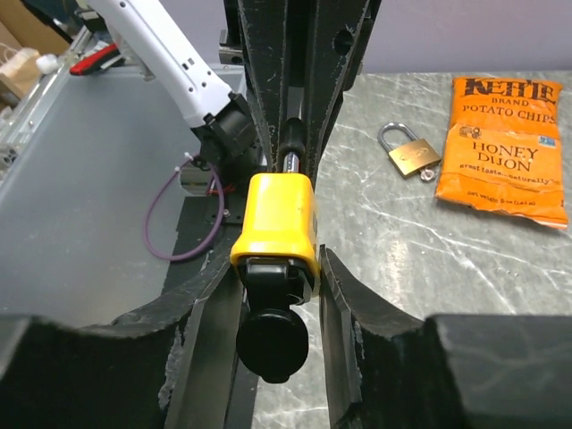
Prompt: Estimate depth: the key at (428, 174). (Unit: millimeters) Roughly is fine. Just the number.
Response: 548

Prompt: Along the viewing direction, how far away is the spot at (408, 183)? (Unit: millimeters) Roughly is fine. Just the number.
Response: 549

Prompt: Which object lies further away from the lens, the spot at (280, 248) or the spot at (138, 139)?
Response: spot at (138, 139)

